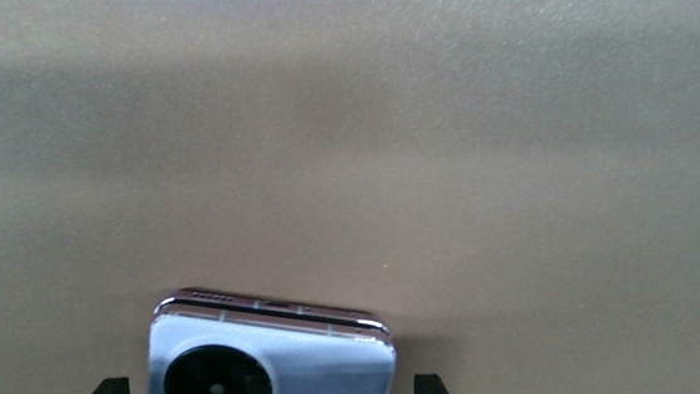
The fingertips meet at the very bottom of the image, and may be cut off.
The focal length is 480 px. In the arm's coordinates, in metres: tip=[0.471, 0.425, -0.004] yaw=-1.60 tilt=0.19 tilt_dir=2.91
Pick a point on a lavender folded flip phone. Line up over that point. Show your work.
Lavender folded flip phone: pixel (272, 389)
Where the gripper would land: (273, 384)
Offset right in the picture ≈ 0.002 m
Offset up in the picture ≈ 0.012 m
Picture right, in the arm's axes = (cos(yaw), sin(yaw)) = (cos(-1.60), sin(-1.60)) = (-0.029, -1.000)
Picture up, in the arm's axes = (-sin(yaw), cos(yaw)) = (1.000, -0.029)
Move = offset right × picture right + offset up × picture up = 0.002 × (-0.029, -1.000) + 0.012 × (1.000, -0.029) = (0.012, -0.002) m
Target = tip + move = (0.471, 0.425) + (0.012, -0.002) = (0.483, 0.423) m
Distance to move = √(0.012² + (-0.002)²) = 0.012 m
Lined up already (within 0.02 m)? 0.012 < 0.02, so yes
